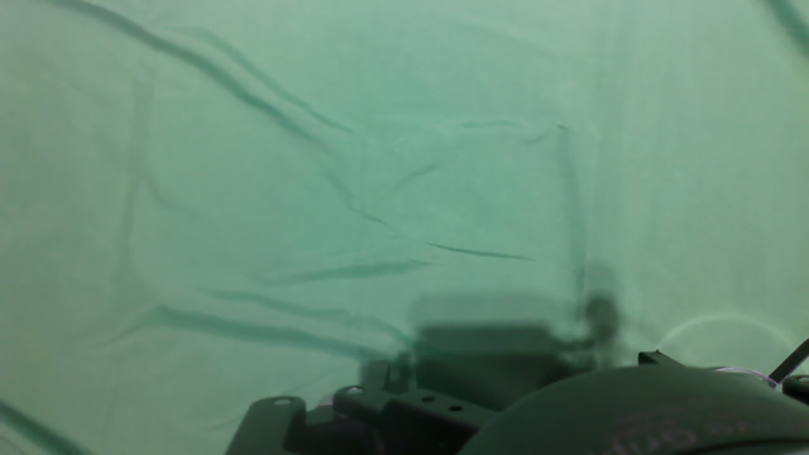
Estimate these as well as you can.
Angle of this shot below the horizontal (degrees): 88 deg
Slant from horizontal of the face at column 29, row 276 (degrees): 0 deg
